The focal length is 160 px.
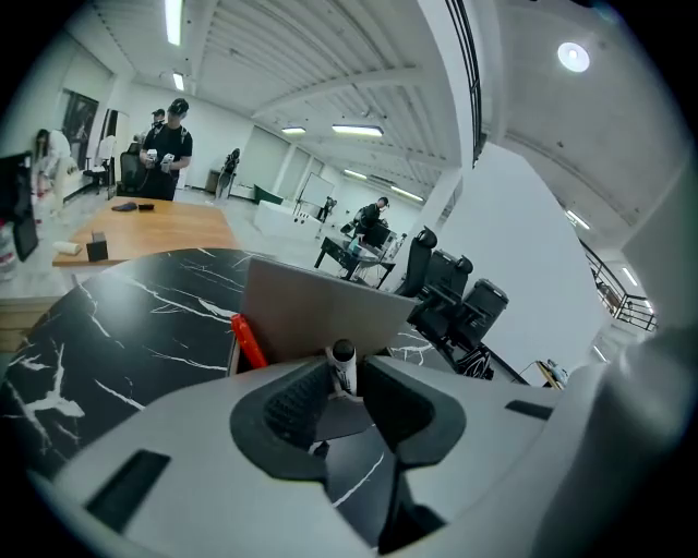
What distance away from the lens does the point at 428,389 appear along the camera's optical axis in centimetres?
6.4

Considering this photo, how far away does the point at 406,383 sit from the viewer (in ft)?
0.24

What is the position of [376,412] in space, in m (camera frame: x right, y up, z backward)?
(0.020, -0.091, -0.091)

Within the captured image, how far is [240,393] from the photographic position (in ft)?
0.19

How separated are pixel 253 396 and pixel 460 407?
0.287 feet

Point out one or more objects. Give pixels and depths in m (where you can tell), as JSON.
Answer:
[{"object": "black-capped white pen", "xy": [344, 370]}, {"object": "brown pen holder", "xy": [316, 311]}, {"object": "red pen", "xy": [248, 339], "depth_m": 0.095}]

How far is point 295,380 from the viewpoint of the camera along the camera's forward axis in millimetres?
75

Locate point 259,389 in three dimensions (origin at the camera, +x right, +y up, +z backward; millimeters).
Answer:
(-41, -53, -63)

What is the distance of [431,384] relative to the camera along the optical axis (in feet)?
0.22

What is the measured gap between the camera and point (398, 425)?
0.234 feet

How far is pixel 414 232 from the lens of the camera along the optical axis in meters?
2.18

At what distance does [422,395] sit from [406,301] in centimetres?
9.7

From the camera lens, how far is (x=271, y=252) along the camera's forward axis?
6.862 ft
